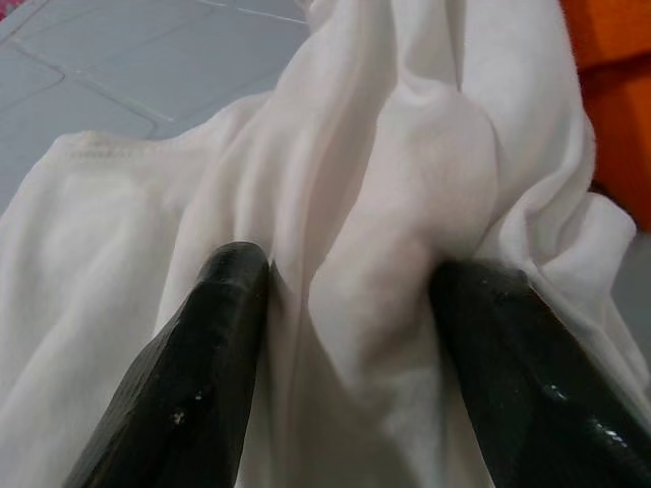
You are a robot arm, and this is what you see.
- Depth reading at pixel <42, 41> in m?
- Roughly 0.323 metres from the viewpoint.
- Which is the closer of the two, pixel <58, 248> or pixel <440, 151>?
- Should be pixel <440, 151>.
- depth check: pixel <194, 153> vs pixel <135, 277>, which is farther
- I'd go with pixel <194, 153>.
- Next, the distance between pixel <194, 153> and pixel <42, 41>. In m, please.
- Close to 0.290 metres.
